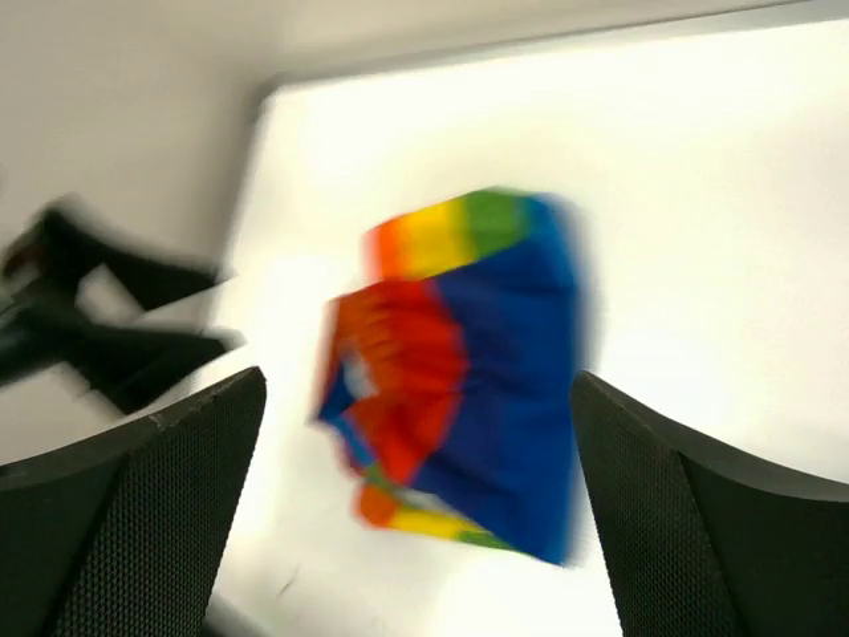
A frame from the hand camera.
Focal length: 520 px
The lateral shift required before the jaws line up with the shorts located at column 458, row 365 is 1.0 in right.
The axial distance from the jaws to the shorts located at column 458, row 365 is 8.0 in.
